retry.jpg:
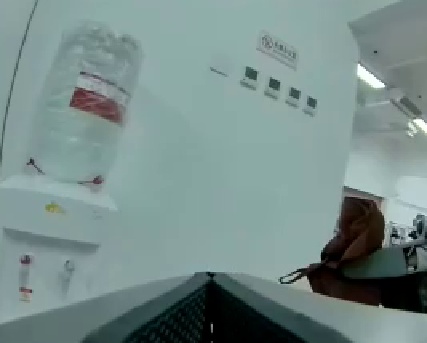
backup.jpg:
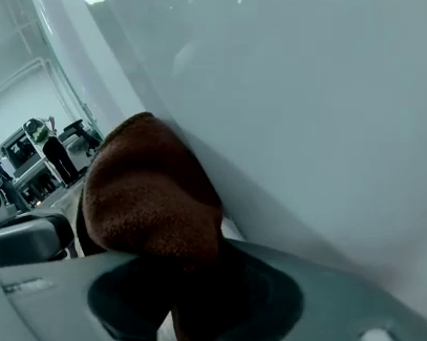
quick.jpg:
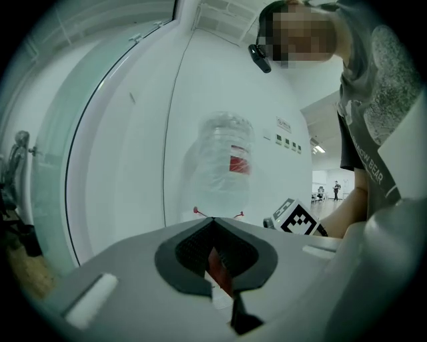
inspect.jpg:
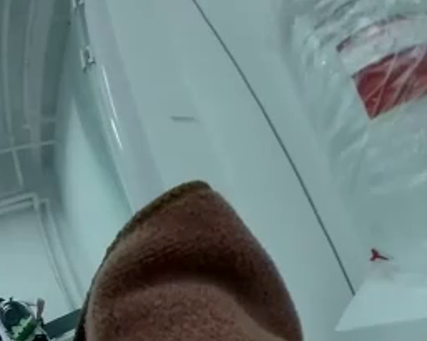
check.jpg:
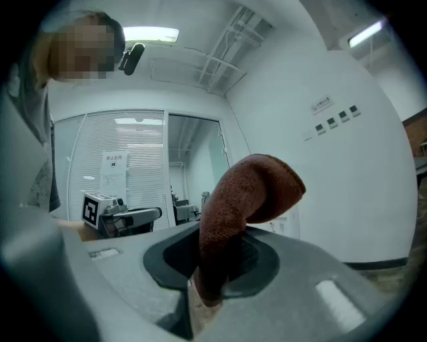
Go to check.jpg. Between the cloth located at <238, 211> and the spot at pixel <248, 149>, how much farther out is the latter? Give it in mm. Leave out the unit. 1459
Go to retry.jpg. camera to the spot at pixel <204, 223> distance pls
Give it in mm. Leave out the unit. 1004
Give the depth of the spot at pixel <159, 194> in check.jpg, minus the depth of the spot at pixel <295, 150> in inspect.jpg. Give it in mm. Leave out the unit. 407
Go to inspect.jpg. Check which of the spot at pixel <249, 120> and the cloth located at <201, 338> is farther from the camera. spot at pixel <249, 120>
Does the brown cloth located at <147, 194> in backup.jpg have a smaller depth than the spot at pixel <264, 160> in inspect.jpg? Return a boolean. True
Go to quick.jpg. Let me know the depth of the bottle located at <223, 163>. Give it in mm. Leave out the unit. 350
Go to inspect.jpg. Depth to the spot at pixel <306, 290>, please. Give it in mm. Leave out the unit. 586
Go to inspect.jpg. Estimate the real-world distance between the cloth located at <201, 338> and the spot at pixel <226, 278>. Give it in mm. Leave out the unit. 26
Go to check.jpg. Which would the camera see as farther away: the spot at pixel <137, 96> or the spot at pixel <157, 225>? spot at pixel <137, 96>
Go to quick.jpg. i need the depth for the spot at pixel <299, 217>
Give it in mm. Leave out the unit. 129
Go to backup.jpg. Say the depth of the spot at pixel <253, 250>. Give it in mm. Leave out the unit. 82
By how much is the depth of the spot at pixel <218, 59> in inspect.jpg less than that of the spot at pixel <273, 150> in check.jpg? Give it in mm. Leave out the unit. 352
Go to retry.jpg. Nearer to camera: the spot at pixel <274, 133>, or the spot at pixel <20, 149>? spot at pixel <20, 149>
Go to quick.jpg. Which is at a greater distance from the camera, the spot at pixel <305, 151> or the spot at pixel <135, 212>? spot at pixel <305, 151>
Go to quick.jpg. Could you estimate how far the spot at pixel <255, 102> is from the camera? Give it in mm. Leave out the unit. 776
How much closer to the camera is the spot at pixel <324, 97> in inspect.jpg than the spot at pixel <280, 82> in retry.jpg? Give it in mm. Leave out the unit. 807
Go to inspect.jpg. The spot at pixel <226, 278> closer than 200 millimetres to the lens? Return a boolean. True
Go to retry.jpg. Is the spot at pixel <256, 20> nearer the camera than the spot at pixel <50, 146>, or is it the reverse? spot at pixel <50, 146>
